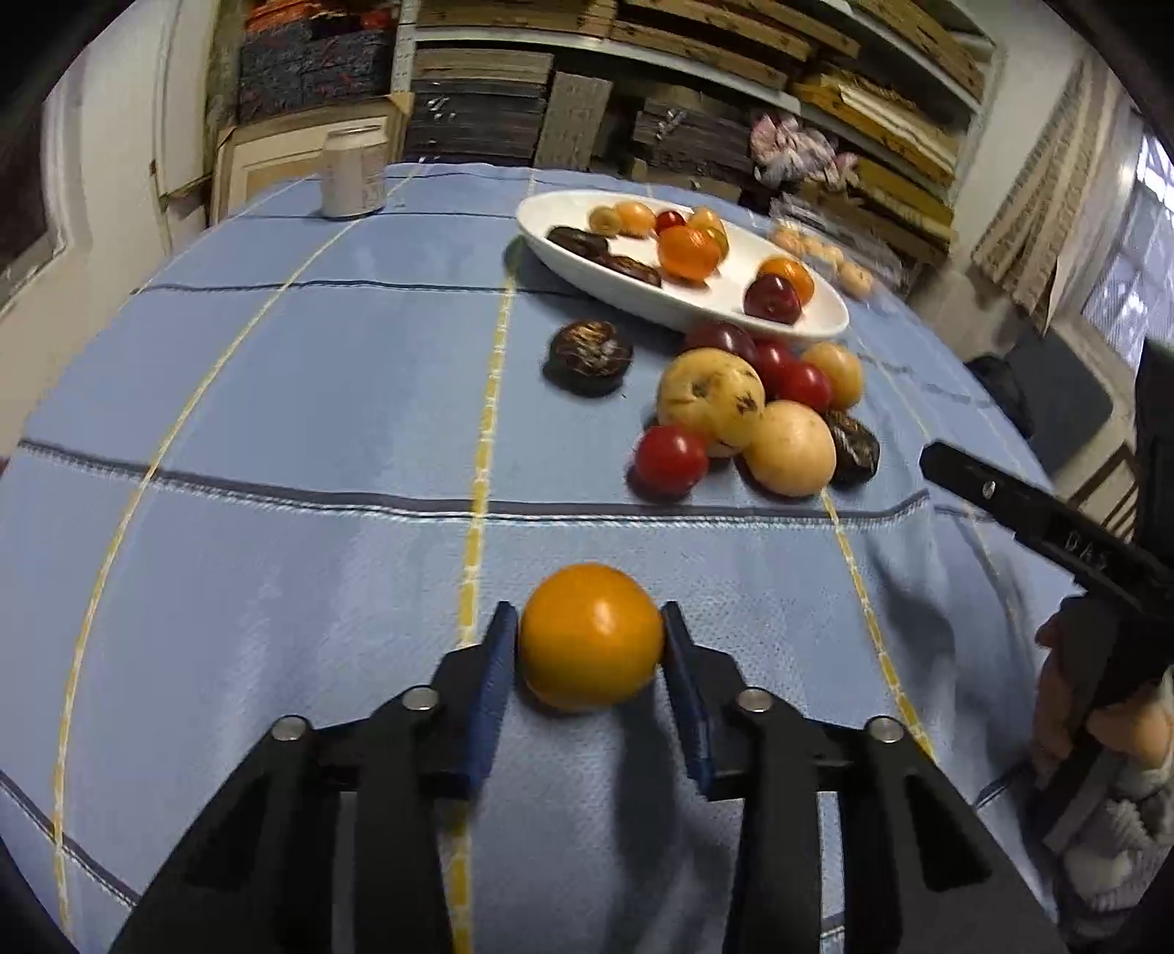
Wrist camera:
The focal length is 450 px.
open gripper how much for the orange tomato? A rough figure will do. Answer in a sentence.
The physical width of the orange tomato comes out to 0.03 m.
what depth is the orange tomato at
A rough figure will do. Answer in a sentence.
Along the camera's viewing axis, the orange tomato is 0.09 m out.
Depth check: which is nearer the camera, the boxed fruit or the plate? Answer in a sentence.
Of the boxed fruit and the plate, the lower depth value goes to the plate.
